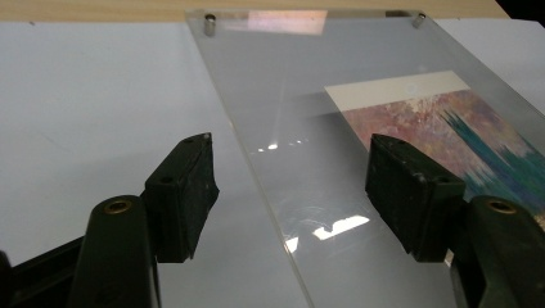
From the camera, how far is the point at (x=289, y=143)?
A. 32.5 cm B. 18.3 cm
B
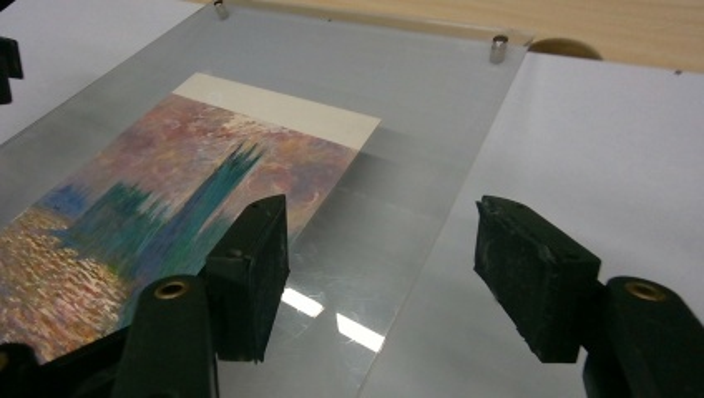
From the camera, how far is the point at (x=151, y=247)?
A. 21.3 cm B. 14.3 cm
B
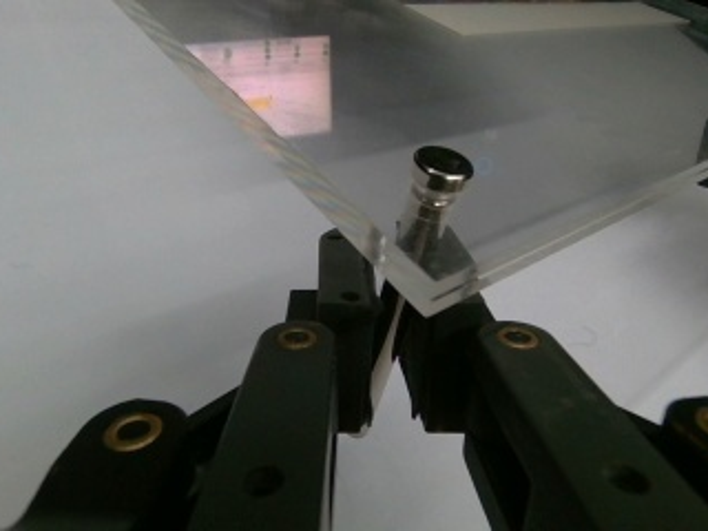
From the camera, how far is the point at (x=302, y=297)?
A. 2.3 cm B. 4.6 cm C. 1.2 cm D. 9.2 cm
D
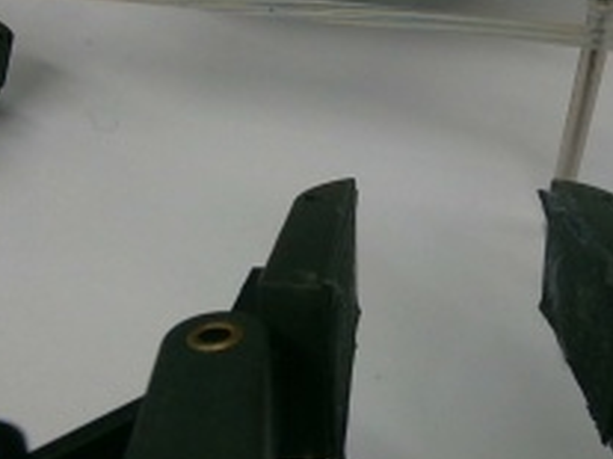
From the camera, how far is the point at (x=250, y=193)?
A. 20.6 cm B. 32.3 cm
A
